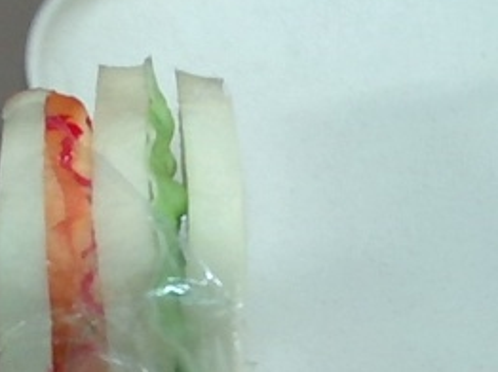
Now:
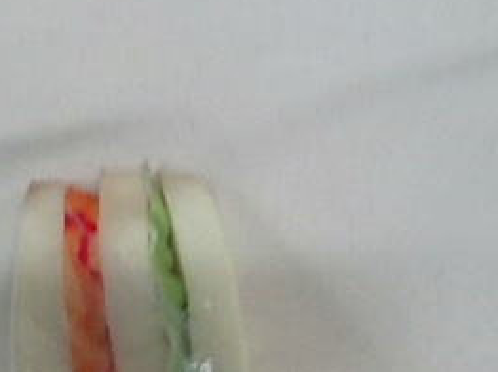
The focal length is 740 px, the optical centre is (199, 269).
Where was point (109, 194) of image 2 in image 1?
moved
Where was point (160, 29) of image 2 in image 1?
[339, 58]
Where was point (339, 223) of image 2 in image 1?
[469, 185]
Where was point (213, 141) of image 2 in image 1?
[379, 134]
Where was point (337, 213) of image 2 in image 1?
[467, 178]
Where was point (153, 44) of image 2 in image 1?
[334, 69]
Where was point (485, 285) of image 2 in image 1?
out of view
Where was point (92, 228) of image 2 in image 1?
moved
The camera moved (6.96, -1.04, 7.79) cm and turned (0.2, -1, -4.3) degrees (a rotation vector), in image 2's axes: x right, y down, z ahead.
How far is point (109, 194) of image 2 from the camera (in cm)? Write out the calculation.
Same point in image 1: it moved, so can't triangulate
Depth by eye ≈ 17.0 cm
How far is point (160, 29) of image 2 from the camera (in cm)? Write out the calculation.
Same point in image 1: (339, 58)
Lens distortion: small
Corrected for the turn = (339, 58) rotated by (-0.2, 1, 4.3) degrees = (368, 72)
Shift in x = 368 - 160 = 208 px
Pixels from centre = 368 - 199 = 169 px
Depth = (focal length · move right - pixels from centre · move ahead) / shift = (740 · 6.96 - 169 · 7.79) / 208 = (5150.4 - 1316.51) / 208 = 3833.89 / 208 = 18.4 cm
